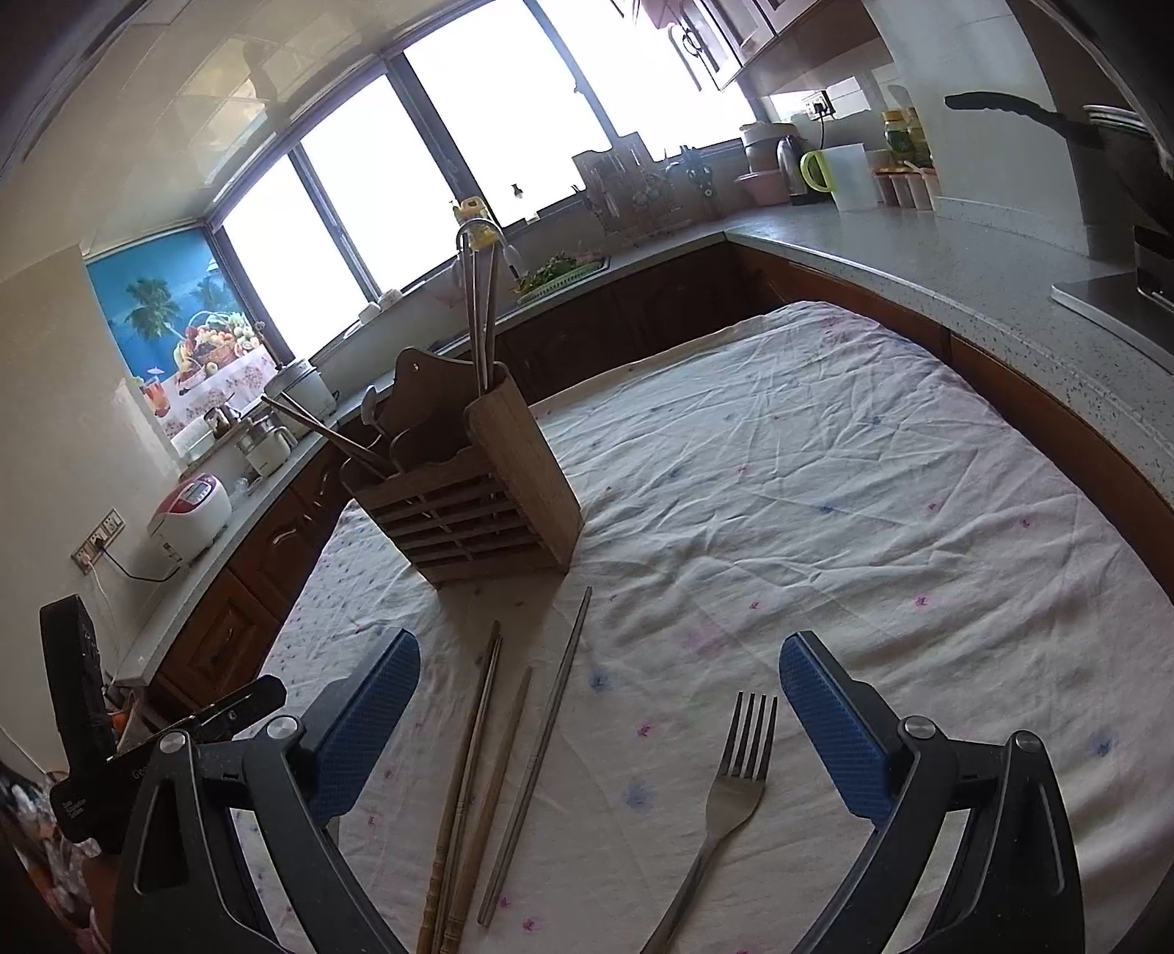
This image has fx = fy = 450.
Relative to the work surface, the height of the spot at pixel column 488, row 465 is 10.0 cm.
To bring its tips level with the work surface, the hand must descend 10.8 cm.
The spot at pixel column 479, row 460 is 10.5 cm above the work surface.
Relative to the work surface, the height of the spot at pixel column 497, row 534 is 4.3 cm.
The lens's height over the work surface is 20.5 cm.
